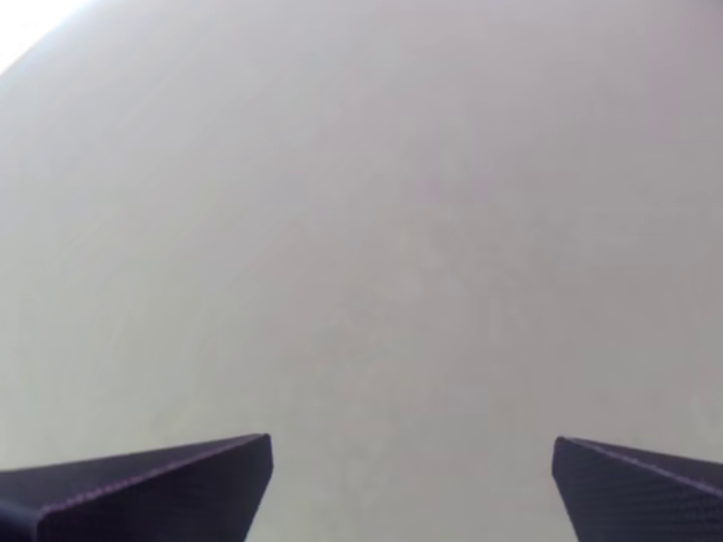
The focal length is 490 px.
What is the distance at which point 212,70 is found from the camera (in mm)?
273

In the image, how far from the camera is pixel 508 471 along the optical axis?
0.22 m

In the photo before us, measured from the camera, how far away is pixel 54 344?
23.7 centimetres

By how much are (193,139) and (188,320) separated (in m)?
0.10

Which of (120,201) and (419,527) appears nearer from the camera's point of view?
(419,527)

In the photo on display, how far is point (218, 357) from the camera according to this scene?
0.23 metres

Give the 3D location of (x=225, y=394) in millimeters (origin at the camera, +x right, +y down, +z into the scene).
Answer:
(-68, 59, 229)

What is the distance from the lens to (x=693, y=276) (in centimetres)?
23.7

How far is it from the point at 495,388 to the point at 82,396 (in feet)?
0.72

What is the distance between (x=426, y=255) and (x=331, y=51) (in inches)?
5.46

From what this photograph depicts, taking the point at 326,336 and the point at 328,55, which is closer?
the point at 326,336

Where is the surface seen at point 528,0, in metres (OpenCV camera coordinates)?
(0.108, -0.189, 0.284)

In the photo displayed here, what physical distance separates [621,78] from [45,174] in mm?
373

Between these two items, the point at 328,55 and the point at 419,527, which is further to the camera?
the point at 328,55

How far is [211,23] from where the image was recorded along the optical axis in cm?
28.3

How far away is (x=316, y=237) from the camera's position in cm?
24.6

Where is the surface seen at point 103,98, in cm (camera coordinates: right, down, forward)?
(-16.9, -11.5, 27.3)

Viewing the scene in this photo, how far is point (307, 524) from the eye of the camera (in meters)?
0.21

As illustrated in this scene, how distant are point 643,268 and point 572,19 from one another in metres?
0.18

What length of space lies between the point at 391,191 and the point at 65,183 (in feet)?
0.65

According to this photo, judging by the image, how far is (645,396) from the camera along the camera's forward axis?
22.2 cm
